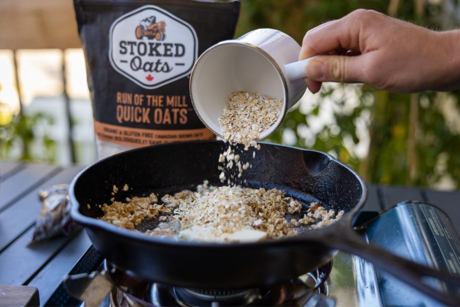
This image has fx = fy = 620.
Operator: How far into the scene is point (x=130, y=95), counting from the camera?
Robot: Maybe 0.640 m.
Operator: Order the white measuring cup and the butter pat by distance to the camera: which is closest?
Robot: The butter pat is closer to the camera.
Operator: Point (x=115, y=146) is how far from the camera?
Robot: It's roughly 0.661 m from the lens.
